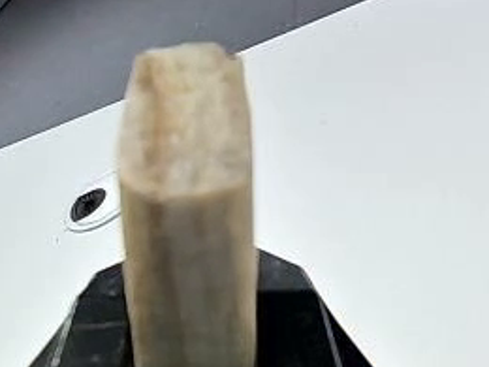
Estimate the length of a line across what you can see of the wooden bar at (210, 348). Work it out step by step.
True span ≈ 1.3 cm
Opposite edges: (134, 351), (254, 347)
Apparent span = sqrt((254 - 134)^2 + (351 - 347)^2) = 120 px
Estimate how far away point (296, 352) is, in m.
0.066
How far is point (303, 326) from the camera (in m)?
0.069
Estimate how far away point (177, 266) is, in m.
0.057
